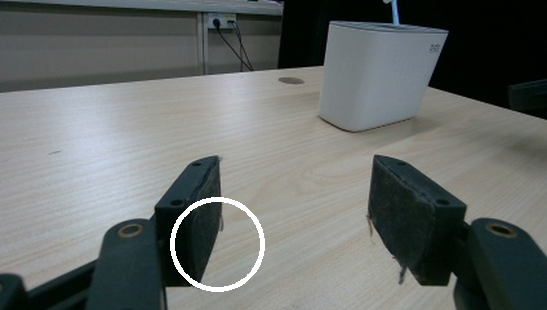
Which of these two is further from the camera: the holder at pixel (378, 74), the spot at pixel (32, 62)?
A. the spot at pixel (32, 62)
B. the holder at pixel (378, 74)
A.
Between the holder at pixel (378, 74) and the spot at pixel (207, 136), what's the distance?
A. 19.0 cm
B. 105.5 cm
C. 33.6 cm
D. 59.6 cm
A.
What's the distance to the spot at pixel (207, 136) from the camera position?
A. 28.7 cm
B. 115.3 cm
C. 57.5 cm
A.
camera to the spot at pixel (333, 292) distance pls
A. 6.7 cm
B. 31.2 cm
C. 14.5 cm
C.
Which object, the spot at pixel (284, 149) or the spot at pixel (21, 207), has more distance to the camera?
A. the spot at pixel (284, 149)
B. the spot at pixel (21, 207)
A.
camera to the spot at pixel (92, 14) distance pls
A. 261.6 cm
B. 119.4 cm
B.
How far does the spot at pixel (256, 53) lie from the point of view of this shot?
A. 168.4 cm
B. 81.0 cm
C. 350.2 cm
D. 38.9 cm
A.
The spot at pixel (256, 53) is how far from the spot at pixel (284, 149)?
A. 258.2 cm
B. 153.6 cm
B.
